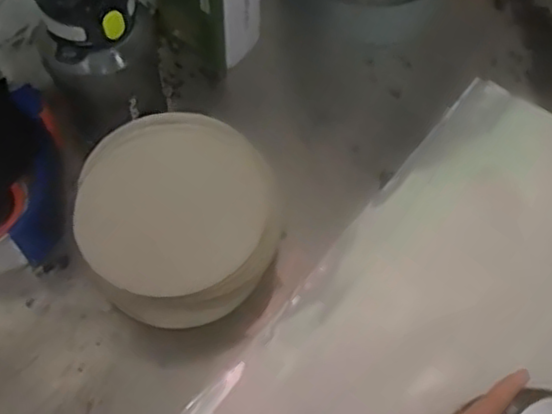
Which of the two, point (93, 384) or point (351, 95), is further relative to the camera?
point (351, 95)

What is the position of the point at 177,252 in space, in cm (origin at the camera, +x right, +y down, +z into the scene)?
(-7.3, 3.4, 49.9)

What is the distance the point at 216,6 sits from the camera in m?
0.634

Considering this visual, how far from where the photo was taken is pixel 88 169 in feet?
1.786

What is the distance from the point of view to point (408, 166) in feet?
2.068

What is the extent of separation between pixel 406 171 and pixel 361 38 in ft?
0.619

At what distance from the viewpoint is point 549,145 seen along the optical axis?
63.2 cm

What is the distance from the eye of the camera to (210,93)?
2.271 feet

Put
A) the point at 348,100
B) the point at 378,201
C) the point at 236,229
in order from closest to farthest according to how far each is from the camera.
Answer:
the point at 236,229 → the point at 378,201 → the point at 348,100

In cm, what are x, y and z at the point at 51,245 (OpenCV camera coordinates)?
(-19.3, 3.4, 57.6)

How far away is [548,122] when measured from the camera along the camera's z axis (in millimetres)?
639

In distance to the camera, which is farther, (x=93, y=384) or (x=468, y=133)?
(x=468, y=133)

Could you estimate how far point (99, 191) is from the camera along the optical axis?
52.4cm

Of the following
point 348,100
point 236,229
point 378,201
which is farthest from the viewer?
point 348,100

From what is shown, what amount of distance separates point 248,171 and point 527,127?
0.930ft

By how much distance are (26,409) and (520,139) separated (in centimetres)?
49.0

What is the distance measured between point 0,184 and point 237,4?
26.8 centimetres

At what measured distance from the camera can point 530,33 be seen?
0.723 m

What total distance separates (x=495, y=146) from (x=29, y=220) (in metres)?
0.417

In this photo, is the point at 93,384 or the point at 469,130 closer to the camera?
the point at 93,384

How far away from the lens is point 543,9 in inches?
29.09

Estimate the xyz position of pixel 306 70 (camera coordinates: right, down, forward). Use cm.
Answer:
(3.2, -14.3, 72.5)

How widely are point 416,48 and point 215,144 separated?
0.986ft
